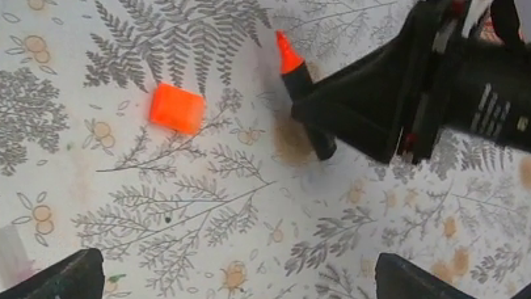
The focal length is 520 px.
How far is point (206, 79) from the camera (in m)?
0.355
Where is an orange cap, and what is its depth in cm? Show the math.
Location: (178, 110)
Edge pixels: (152, 100), (202, 117)
Size in the image = sqrt((202 - 152)**2 + (117 - 100)**2) = 53 px
Real size ~ 3.4 cm
Depth = focal length * real size / size in the image = 520 * 3.4 / 53 = 33.4 cm
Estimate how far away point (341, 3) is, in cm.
43.7
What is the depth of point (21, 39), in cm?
28.6
